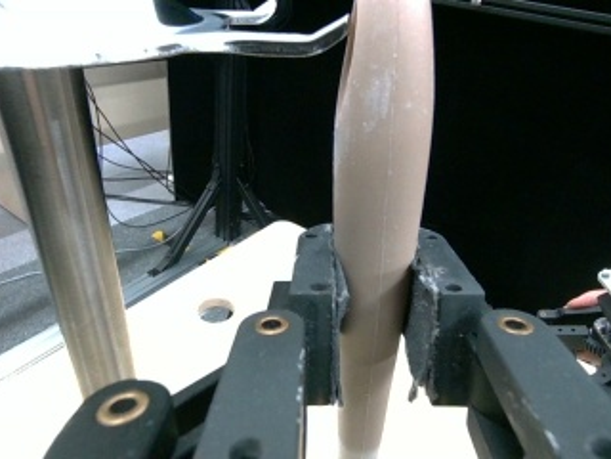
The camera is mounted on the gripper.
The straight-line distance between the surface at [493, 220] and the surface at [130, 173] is 164.2 cm.
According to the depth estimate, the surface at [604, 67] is 89.1 cm from the camera.
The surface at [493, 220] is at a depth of 117.2 cm.
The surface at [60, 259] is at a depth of 11.1 cm.
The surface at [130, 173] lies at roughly 203.3 cm from the camera.
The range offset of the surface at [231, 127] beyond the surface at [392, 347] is 133.9 cm.
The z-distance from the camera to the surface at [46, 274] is 11.5 cm.
